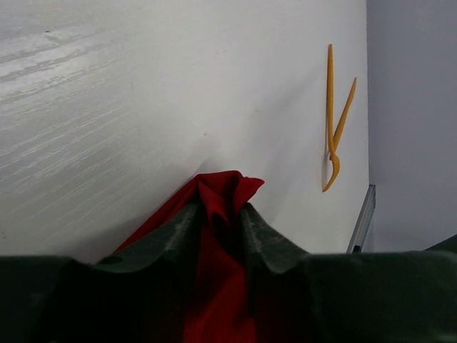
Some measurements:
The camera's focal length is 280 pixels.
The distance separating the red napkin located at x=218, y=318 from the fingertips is 6.4 cm.
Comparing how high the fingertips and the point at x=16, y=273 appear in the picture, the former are higher.
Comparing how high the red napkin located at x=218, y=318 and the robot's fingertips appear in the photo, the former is lower.
